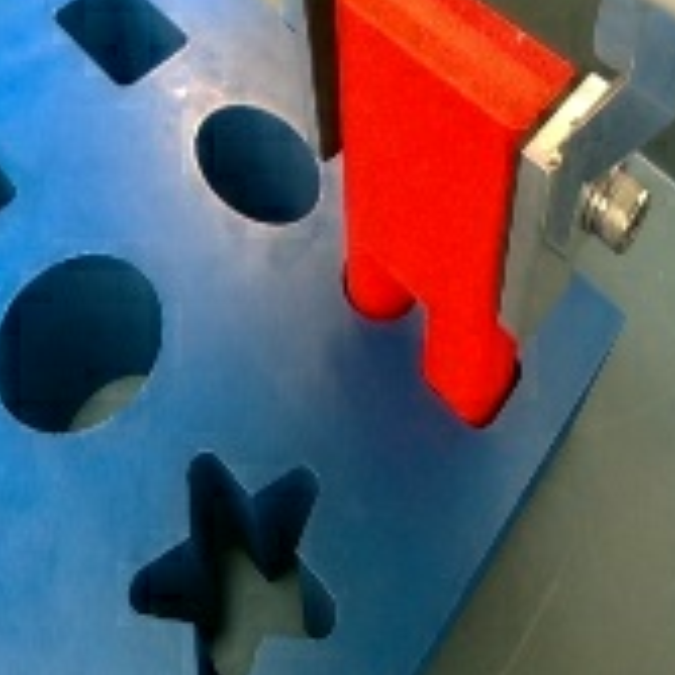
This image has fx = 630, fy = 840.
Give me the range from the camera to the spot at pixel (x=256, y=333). 172 mm.
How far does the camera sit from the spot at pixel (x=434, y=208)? 126 mm.
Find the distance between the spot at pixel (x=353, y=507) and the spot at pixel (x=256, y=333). 45 mm.
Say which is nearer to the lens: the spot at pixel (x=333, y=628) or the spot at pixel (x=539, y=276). The spot at pixel (x=539, y=276).
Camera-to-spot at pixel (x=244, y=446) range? 158 mm.
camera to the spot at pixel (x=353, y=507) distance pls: 151 mm.
